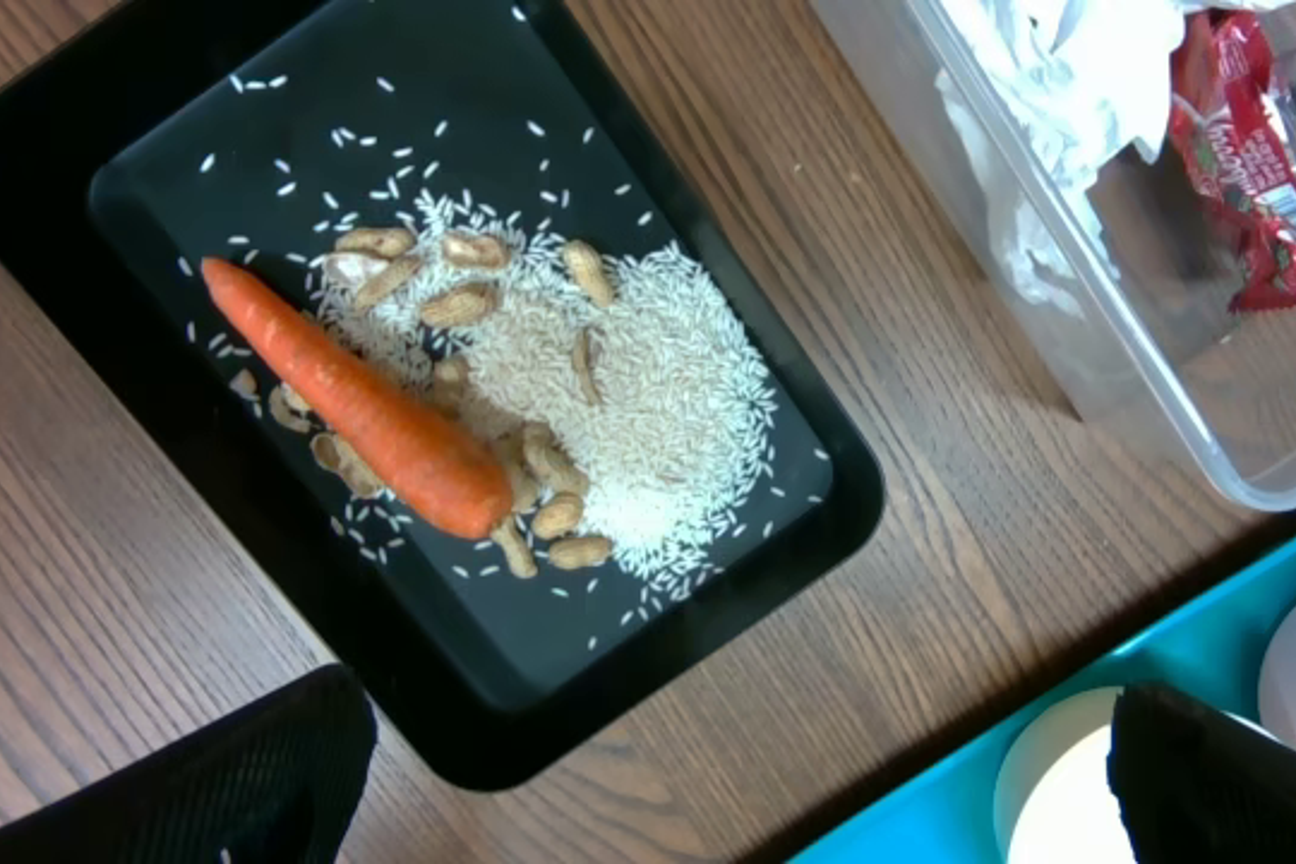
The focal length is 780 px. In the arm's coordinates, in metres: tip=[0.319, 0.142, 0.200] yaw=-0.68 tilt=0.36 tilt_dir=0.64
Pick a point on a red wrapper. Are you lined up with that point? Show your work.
Red wrapper: pixel (1234, 128)
Going straight down, the gripper lands at: (692, 466)
Error right in the image ≈ 0.175 m
Error up in the image ≈ 0.119 m
Image right, in the arm's axes = (cos(yaw), sin(yaw)) = (cos(-0.68), sin(-0.68)) = (0.778, -0.629)
Image up, in the arm's axes = (-sin(yaw), cos(yaw)) = (0.629, 0.778)
Move = error right * image right + error up * image up = 0.175 * (0.778, -0.629) + 0.119 * (0.629, 0.778) = (0.211, -0.017) m
Goal = tip + move = (0.319, 0.142) + (0.211, -0.017) = (0.530, 0.125) m
Length of the move = sqrt(0.211^2 + (-0.017)^2) = 0.212 m
Lined up (within 0.02 m)? 0.212 >= 0.02, so no
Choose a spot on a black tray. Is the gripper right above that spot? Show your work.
Black tray: pixel (87, 104)
Going straight down, the gripper lands at: (692, 466)
Error right in the image ≈ -0.197 m
Error up in the image ≈ 0.121 m
Image right, in the arm's axes = (cos(yaw), sin(yaw)) = (cos(-0.68), sin(-0.68)) = (0.778, -0.629)
Image up, in the arm's axes = (-sin(yaw), cos(yaw)) = (0.629, 0.778)
Move = error right * image right + error up * image up = -0.197 * (0.778, -0.629) + 0.121 * (0.629, 0.778) = (-0.077, 0.218) m
Goal = tip + move = (0.319, 0.142) + (-0.077, 0.218) = (0.242, 0.360) m
Length of the move = sqrt((-0.077)^2 + 0.218^2) = 0.231 m
Lined up (within 0.02 m)? 0.231 >= 0.02, so no
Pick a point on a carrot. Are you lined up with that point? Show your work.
Carrot: pixel (440, 471)
Going straight down, the gripper lands at: (692, 466)
Error right in the image ≈ -0.086 m
Error up in the image ≈ 0.003 m
Image right, in the arm's axes = (cos(yaw), sin(yaw)) = (cos(-0.68), sin(-0.68)) = (0.778, -0.629)
Image up, in the arm's axes = (-sin(yaw), cos(yaw)) = (0.629, 0.778)
Move = error right * image right + error up * image up = -0.086 * (0.778, -0.629) + 0.003 * (0.629, 0.778) = (-0.065, 0.056) m
Goal = tip + move = (0.319, 0.142) + (-0.065, 0.056) = (0.254, 0.198) m
Length of the move = sqrt((-0.065)^2 + 0.056^2) = 0.086 m
Lined up (within 0.02 m)? 0.086 >= 0.02, so no
